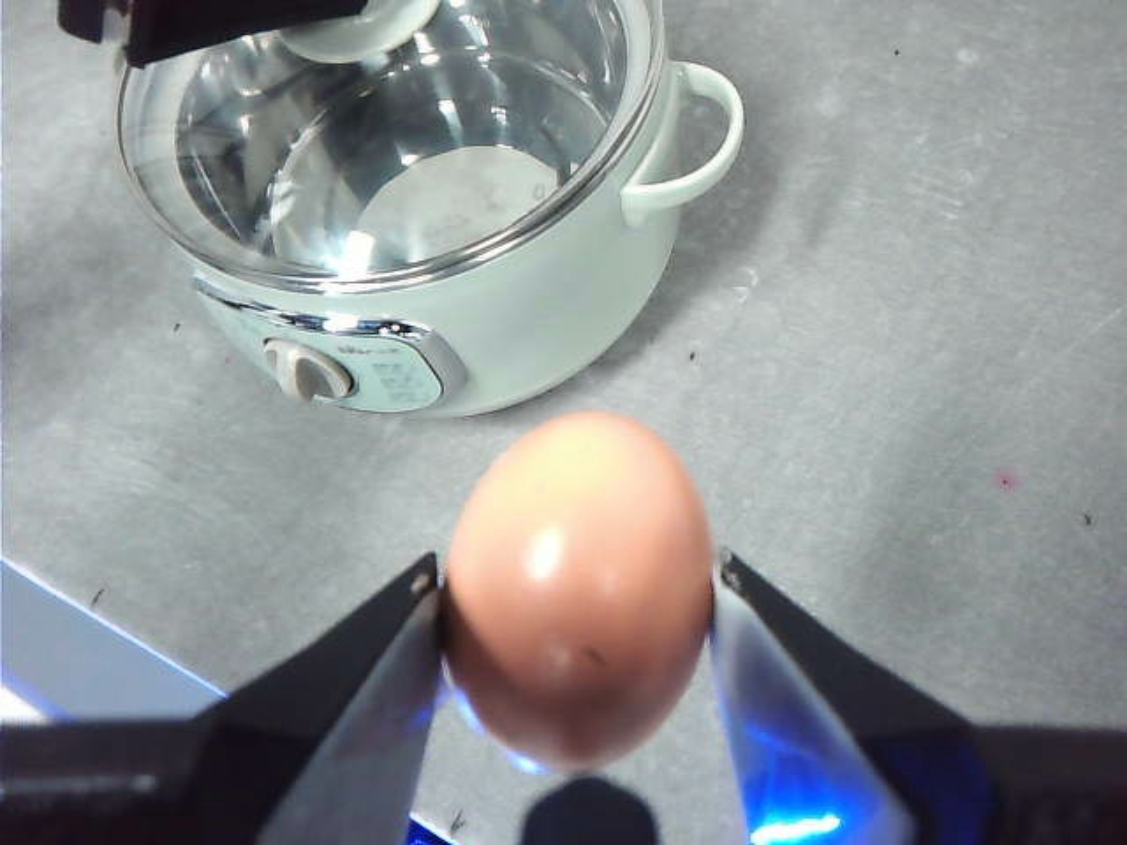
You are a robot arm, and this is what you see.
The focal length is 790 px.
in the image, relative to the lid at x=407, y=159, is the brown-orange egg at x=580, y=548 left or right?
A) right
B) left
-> A)
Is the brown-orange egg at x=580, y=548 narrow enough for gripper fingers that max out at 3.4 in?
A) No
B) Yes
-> B)
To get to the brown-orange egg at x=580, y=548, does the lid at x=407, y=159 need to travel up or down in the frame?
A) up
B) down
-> B)
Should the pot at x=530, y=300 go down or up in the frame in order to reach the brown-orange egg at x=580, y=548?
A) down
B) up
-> A)
